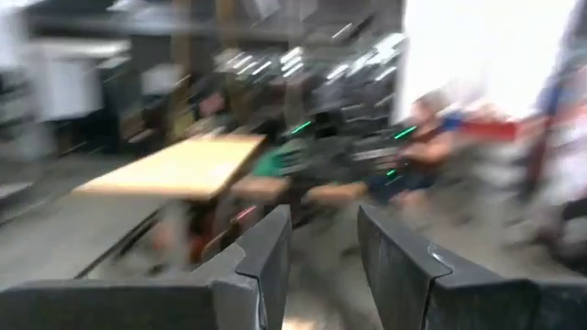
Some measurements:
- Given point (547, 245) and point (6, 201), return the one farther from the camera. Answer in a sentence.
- Of point (547, 245) and point (6, 201), the one farther from the camera is point (6, 201).
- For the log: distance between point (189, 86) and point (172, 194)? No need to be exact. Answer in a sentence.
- Taking depth into account, point (189, 86) and point (172, 194) are 9 feet apart.
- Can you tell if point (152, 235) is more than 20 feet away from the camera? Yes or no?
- no
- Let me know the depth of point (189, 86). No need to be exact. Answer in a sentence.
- Along the camera's viewing axis, point (189, 86) is 13 feet out.
